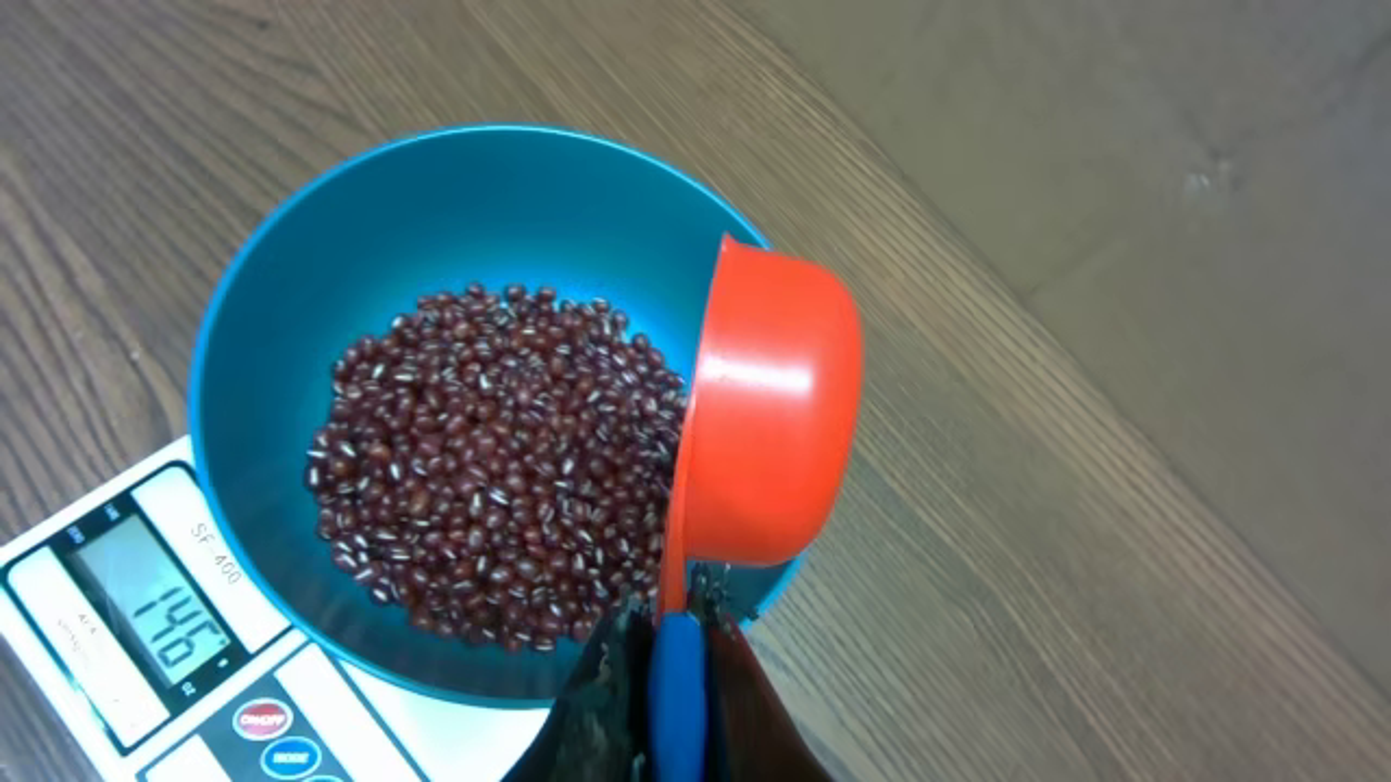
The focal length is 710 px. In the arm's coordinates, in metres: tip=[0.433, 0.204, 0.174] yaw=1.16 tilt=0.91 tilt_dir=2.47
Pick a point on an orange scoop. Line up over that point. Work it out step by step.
Orange scoop: pixel (766, 402)
Spot straight below the gripper: (562, 680)
Error right in the image ≈ 0.012 m
Error up in the image ≈ 0.036 m
Image right, in the arm's axes = (cos(yaw), sin(yaw)) = (cos(1.16), sin(1.16)) = (0.399, 0.917)
Image up, in the arm's axes = (-sin(yaw), cos(yaw)) = (-0.917, 0.399)
Move = error right × image right + error up × image up = 0.012 × (0.399, 0.917) + 0.036 × (-0.917, 0.399) = (-0.028, 0.025) m
Target = tip + move = (0.433, 0.204) + (-0.028, 0.025) = (0.405, 0.229) m
Distance to move = √((-0.028)² + 0.025²) = 0.038 m
Already lined up (within 0.02 m)? 0.038 ≥ 0.02, so no
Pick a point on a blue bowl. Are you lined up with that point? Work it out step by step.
Blue bowl: pixel (248, 305)
Spot straight below the gripper: (562, 680)
Error right in the image ≈ -0.093 m
Error up in the image ≈ 0.087 m
Image right, in the arm's axes = (cos(yaw), sin(yaw)) = (cos(1.16), sin(1.16)) = (0.399, 0.917)
Image up, in the arm's axes = (-sin(yaw), cos(yaw)) = (-0.917, 0.399)
Move = error right × image right + error up × image up = -0.093 × (0.399, 0.917) + 0.087 × (-0.917, 0.399) = (-0.117, -0.051) m
Target = tip + move = (0.433, 0.204) + (-0.117, -0.051) = (0.316, 0.153) m
Distance to move = √((-0.117)² + (-0.051)²) = 0.128 m
Lined up (within 0.02 m)? 0.128 ≥ 0.02, so no
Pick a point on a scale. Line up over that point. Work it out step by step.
Scale: pixel (131, 631)
Spot straight below the gripper: (562, 680)
Error right in the image ≈ -0.121 m
Error up in the image ≈ 0.013 m
Image right, in the arm's axes = (cos(yaw), sin(yaw)) = (cos(1.16), sin(1.16)) = (0.399, 0.917)
Image up, in the arm's axes = (-sin(yaw), cos(yaw)) = (-0.917, 0.399)
Move = error right × image right + error up × image up = -0.121 × (0.399, 0.917) + 0.013 × (-0.917, 0.399) = (-0.060, -0.106) m
Target = tip + move = (0.433, 0.204) + (-0.060, -0.106) = (0.373, 0.098) m
Distance to move = √((-0.060)² + (-0.106)²) = 0.122 m
Already lined up (within 0.02 m)? 0.122 ≥ 0.02, so no
